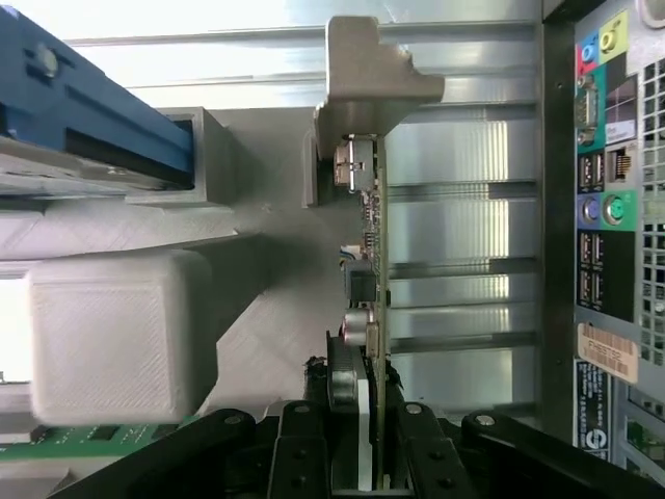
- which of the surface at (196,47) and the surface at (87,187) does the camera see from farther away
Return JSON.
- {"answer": "surface at (196,47)"}
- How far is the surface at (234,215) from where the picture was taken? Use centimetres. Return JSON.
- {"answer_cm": 20.3}
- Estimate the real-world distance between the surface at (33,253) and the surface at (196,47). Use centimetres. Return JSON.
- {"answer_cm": 13.1}
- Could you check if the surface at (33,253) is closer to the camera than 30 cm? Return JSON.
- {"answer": true}
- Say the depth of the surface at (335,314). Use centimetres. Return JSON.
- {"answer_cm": 20.8}
